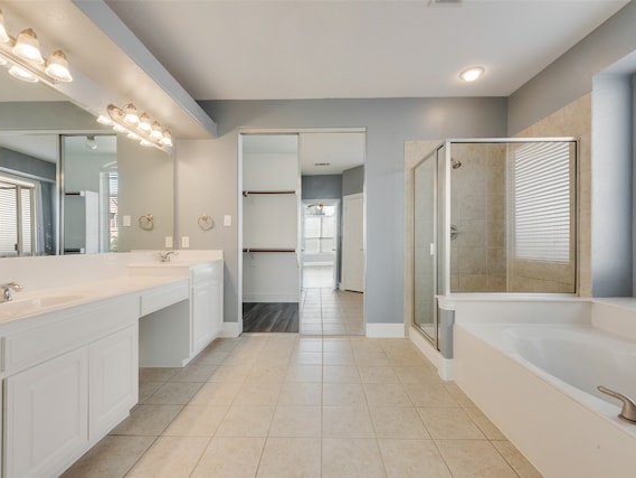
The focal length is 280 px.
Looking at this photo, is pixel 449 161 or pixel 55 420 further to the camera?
pixel 449 161

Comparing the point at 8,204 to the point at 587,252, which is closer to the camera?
the point at 8,204

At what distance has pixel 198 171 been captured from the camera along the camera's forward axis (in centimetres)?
303

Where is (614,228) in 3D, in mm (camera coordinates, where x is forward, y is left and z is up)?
(2052, -2145, 73)

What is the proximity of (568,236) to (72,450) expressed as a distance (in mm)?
3368

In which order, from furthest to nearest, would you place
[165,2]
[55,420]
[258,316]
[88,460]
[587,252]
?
[258,316] > [587,252] > [165,2] > [88,460] > [55,420]

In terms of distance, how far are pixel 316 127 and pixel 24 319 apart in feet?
8.96

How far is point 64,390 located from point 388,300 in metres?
2.62

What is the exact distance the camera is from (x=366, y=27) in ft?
6.51

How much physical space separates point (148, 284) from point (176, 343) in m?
0.74

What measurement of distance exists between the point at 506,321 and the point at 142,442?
2.51 m

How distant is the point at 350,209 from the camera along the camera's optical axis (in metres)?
5.81

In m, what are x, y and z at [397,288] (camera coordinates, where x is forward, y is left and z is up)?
(3.03, -0.86, -0.53)

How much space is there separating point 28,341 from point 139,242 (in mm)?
1682

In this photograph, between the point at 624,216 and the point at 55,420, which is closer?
the point at 55,420

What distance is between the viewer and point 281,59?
2338 millimetres

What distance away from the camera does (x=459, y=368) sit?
2058mm

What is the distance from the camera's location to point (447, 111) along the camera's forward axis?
3.02 metres

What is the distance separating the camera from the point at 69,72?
1.71 m

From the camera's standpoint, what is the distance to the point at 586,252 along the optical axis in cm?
210

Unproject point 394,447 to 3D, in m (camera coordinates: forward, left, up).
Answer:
(1.44, -0.39, -1.07)

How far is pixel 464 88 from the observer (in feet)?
9.34

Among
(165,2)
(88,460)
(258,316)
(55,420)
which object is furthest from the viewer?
(258,316)
